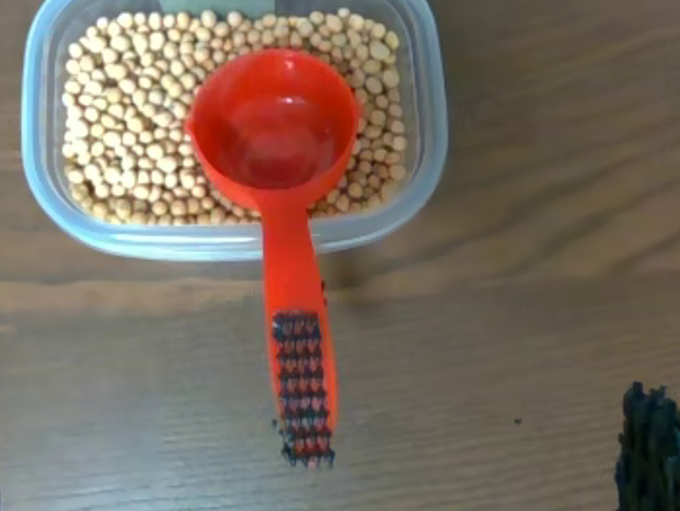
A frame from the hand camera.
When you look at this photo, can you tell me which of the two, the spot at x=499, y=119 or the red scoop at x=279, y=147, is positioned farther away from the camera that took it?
The spot at x=499, y=119.
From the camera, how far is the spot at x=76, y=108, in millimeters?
Looks like 243 mm.
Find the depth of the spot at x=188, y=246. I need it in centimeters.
About 23 cm from the camera.
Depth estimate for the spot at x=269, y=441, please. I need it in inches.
11 in.
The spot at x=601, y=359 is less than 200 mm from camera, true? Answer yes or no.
no
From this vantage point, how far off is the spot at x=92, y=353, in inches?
Looks like 11 in.
